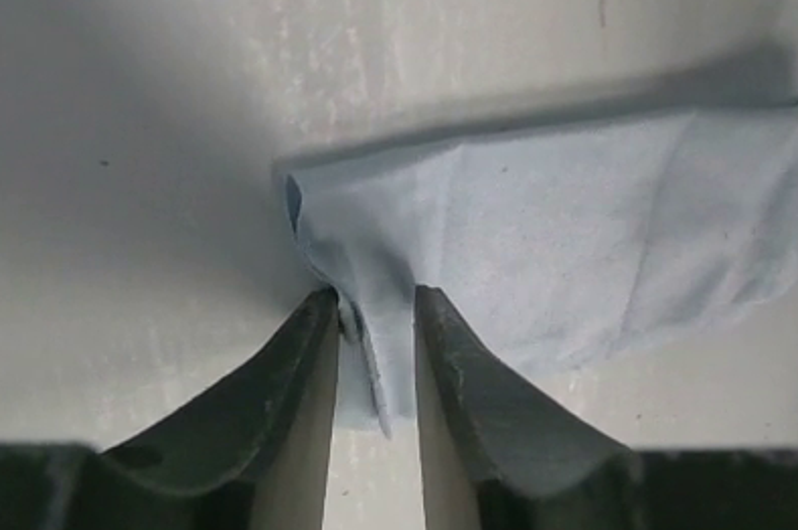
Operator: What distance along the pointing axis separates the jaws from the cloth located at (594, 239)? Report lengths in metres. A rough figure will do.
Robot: 0.02
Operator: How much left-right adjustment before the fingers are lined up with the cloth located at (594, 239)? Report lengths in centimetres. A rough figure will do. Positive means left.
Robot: -5
